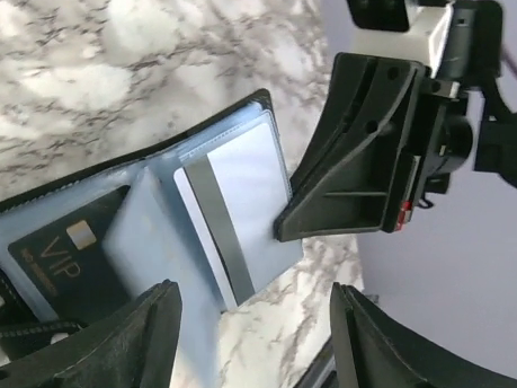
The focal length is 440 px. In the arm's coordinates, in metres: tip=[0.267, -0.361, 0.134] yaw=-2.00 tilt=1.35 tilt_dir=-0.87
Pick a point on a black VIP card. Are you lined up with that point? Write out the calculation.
Black VIP card: at (63, 258)
Spot straight below the gripper: (69, 302)
Offset right in the picture ≈ -0.007 m
Offset up in the picture ≈ 0.018 m
Picture right, in the arm's axes = (cos(yaw), sin(yaw)) = (cos(-2.00), sin(-2.00)) = (-0.416, -0.909)
Picture up, in the arm's axes = (-sin(yaw), cos(yaw)) = (0.909, -0.416)
Move = offset right * picture right + offset up * picture up = -0.007 * (-0.416, -0.909) + 0.018 * (0.909, -0.416) = (0.019, -0.001) m
Target = tip + move = (0.267, -0.361) + (0.019, -0.001) = (0.286, -0.362) m
Distance to move = sqrt(0.019^2 + (-0.001)^2) = 0.019 m
Lined up (within 0.02 m)? 0.019 < 0.02, so yes
